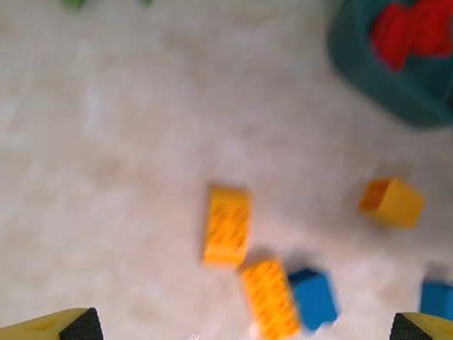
Q: Would a straight-line move of 30cm from the gripper's fingertips be too short to reach the yellow lego seen at x=265, y=283?
A: nope
Q: Sideways direction to move the gripper away from the blue brick seen at x=309, y=285?
A: left
Q: Would the gripper's fingertips pass the blue brick seen at x=309, y=285 on a forward move of 35cm?
A: yep
